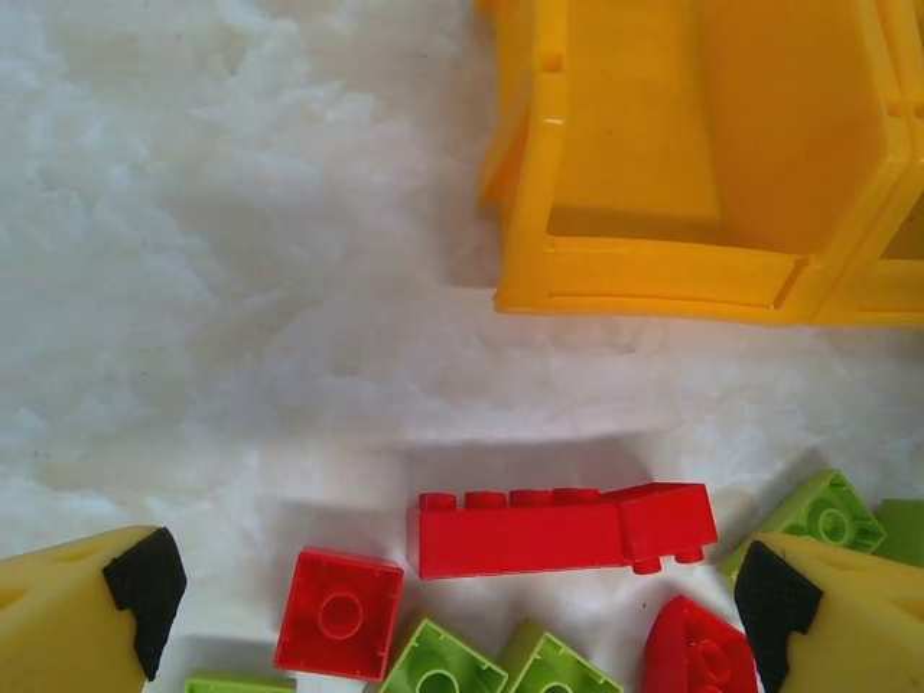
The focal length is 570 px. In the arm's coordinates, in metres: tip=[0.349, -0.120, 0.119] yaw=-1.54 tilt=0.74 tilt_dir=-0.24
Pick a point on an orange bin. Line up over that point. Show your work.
Orange bin: at (698, 158)
Going straight down, the gripper lands at: (383, 527)
Gap right in the image: about 0.135 m
Gap up in the image: about 0.158 m
Image right, in the arm's axes = (cos(yaw), sin(yaw)) = (cos(-1.54), sin(-1.54)) = (0.031, -1.000)
Image up, in the arm's axes = (-sin(yaw), cos(yaw)) = (1.000, 0.031)
Move = gap right * image right + gap up * image up = 0.135 * (0.031, -1.000) + 0.158 * (1.000, 0.031) = (0.162, -0.130) m
Goal = tip + move = (0.349, -0.120) + (0.162, -0.130) = (0.511, -0.250) m
Distance to move = sqrt(0.162^2 + (-0.130)^2) = 0.208 m
Lined up already (within 0.02 m)? 0.208 >= 0.02, so no
